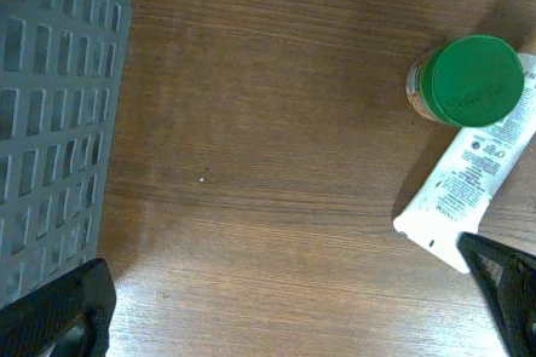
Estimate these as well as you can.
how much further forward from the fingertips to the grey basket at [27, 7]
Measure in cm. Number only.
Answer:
14.7
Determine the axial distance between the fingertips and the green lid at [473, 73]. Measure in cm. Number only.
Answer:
19.8
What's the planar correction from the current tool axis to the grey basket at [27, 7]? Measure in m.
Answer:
0.152 left / 0.044 up
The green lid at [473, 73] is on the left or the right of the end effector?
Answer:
right
